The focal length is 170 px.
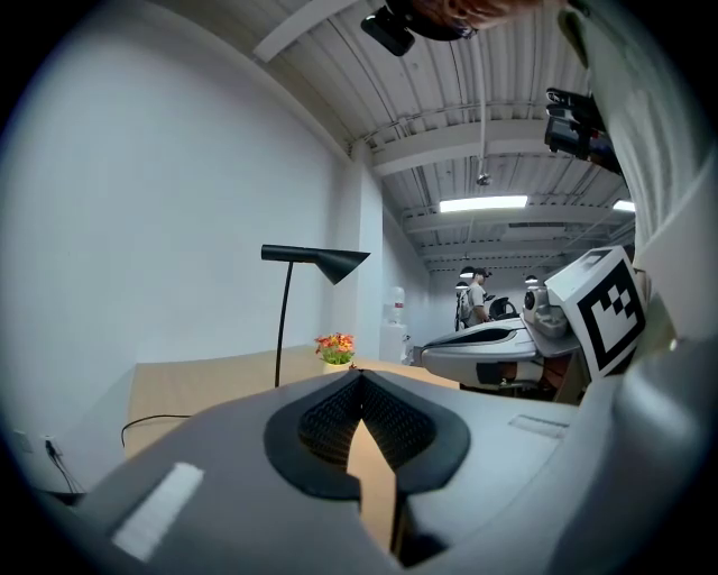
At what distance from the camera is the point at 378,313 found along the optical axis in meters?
1.667

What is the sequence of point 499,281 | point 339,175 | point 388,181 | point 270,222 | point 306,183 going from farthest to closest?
point 499,281 > point 388,181 > point 339,175 > point 306,183 > point 270,222

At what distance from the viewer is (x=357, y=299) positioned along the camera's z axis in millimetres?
1338

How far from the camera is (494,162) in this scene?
168.1 cm

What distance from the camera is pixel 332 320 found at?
4.605ft

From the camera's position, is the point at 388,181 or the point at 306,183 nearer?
the point at 306,183

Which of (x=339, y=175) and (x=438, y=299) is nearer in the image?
(x=339, y=175)

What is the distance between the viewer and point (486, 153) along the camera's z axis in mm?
1268

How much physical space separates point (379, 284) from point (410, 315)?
222.2 cm

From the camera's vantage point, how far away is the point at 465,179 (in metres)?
2.137

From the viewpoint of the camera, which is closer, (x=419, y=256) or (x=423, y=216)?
(x=423, y=216)

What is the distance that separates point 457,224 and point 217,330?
3.759 m

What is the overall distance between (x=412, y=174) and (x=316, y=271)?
2192mm

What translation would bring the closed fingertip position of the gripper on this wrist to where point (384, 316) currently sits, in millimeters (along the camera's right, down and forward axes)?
(286, 304, 1883)

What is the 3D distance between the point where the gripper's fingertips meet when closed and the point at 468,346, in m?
0.083

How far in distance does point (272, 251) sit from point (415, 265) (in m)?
4.243

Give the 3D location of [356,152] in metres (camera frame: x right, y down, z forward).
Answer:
(-0.038, -1.498, 1.596)

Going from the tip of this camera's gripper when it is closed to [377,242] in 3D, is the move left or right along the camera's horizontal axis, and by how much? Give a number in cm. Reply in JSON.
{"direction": "right", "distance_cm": 17.8}

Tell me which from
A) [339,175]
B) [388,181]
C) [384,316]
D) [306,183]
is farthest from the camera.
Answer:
[388,181]

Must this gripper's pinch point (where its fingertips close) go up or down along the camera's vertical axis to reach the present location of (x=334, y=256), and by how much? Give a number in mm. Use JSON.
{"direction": "up", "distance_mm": 133}

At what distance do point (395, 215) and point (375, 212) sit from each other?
1404 millimetres

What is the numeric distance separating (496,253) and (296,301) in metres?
5.296

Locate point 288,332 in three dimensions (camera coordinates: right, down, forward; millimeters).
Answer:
(-452, 299, 1015)

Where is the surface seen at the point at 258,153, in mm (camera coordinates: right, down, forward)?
(-618, -816, 784)

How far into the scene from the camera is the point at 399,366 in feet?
2.538

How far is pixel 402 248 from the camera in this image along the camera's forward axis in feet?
11.088

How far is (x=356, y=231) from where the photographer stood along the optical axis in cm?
143.3
